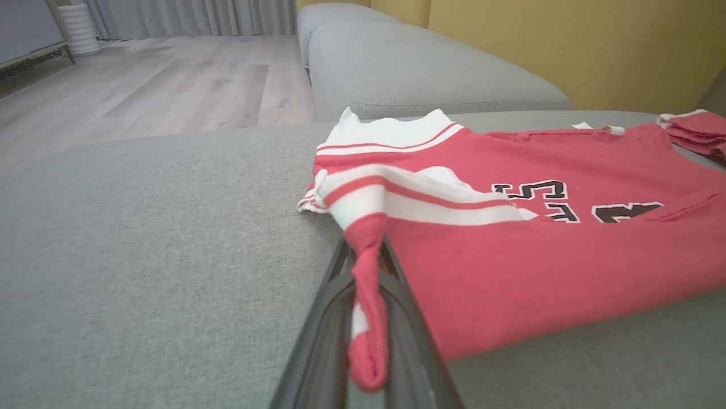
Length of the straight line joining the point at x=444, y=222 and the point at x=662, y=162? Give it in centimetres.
28.5 cm.
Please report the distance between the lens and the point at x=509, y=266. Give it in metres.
0.138 m.
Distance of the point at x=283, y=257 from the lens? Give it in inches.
7.0 in.
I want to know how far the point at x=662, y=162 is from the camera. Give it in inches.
10.5 in.
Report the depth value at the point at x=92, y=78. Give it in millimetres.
1681 mm.
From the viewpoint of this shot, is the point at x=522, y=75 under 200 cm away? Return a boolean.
True
